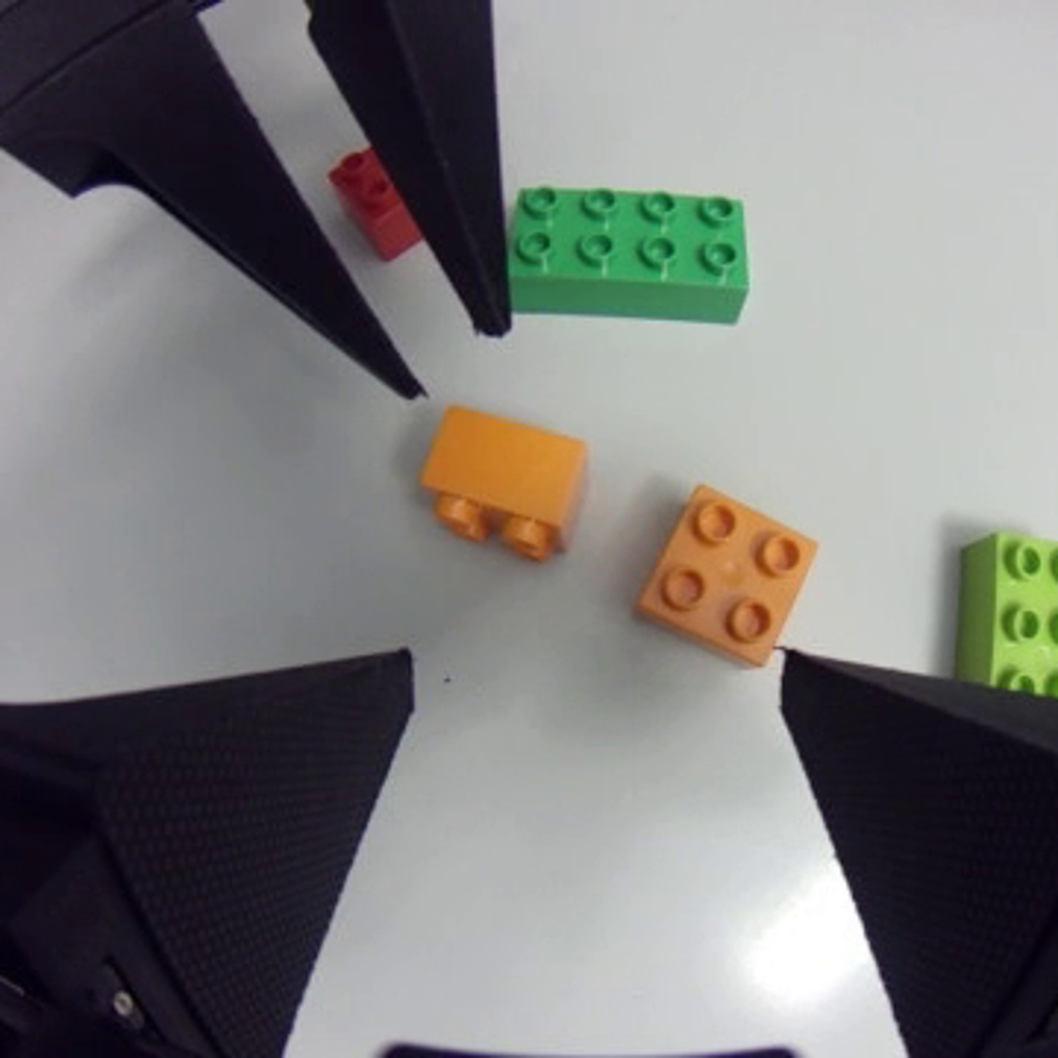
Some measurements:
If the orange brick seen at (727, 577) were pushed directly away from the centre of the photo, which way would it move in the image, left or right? Right.
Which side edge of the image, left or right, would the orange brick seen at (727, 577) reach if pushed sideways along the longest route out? Left.
